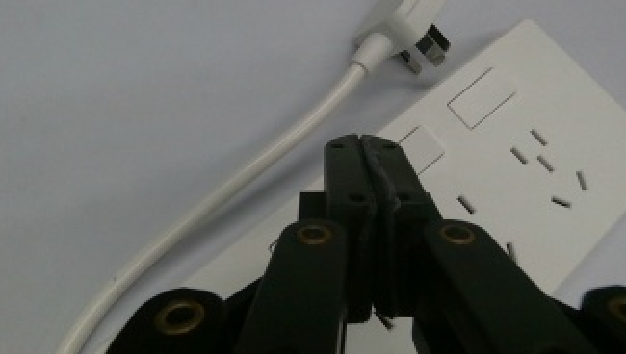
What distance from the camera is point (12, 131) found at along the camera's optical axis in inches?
6.74

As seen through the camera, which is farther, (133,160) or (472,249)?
(133,160)

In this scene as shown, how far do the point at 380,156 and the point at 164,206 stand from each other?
103 mm

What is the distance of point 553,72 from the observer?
17.2 cm

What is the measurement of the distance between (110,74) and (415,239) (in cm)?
15.8

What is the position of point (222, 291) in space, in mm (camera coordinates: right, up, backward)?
(-29, -37, -137)

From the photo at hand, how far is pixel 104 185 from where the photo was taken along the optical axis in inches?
6.62

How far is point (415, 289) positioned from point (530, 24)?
0.154 meters

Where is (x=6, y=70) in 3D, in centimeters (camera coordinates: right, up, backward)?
(-12.8, 4.5, -17.8)

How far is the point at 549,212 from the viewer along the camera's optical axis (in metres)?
0.154

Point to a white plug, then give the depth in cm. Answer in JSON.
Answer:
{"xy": [403, 18], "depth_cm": 16.3}

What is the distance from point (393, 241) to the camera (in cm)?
8.1

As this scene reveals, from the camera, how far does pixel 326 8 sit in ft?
0.661

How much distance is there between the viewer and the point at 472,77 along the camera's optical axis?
6.63 inches

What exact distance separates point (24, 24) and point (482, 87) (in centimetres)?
19.8

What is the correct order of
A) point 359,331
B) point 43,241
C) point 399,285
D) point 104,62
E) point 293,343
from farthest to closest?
1. point 104,62
2. point 43,241
3. point 359,331
4. point 399,285
5. point 293,343

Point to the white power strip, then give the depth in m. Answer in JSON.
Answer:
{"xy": [538, 176], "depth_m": 0.158}

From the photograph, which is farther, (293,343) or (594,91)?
(594,91)

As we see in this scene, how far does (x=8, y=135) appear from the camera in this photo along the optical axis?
0.560 feet
